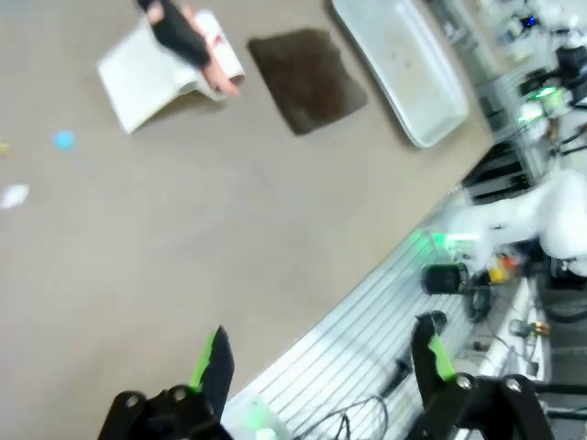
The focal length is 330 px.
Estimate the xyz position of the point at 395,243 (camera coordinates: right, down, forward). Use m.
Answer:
(0.174, 0.032, 0.551)

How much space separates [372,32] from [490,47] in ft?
4.586

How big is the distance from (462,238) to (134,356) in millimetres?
801

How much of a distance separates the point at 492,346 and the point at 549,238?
0.348 meters

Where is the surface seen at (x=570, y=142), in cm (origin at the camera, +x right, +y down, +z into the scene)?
(186.5, -55.4, 163.4)

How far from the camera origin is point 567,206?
0.556 meters

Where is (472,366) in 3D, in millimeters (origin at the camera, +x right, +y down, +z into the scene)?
(479, 378, 748)

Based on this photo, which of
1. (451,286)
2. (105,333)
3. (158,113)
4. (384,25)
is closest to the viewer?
(105,333)

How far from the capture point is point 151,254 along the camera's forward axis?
34.7cm

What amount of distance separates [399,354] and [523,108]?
5.249ft

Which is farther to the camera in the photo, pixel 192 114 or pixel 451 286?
pixel 451 286

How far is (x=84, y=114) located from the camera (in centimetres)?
32.0

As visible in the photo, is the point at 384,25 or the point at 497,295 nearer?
the point at 384,25

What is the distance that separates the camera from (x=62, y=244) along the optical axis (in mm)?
295

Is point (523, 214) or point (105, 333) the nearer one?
point (105, 333)

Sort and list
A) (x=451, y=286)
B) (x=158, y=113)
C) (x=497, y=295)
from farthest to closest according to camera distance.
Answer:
(x=497, y=295)
(x=451, y=286)
(x=158, y=113)

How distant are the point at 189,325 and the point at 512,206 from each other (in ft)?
2.525

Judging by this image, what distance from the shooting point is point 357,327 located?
66.1cm

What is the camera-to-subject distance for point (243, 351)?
0.386 metres

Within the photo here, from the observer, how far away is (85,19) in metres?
0.322

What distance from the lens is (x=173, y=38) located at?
9.34 inches

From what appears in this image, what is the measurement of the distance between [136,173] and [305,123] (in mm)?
245

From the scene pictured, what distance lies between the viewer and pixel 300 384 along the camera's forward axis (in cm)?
57.5
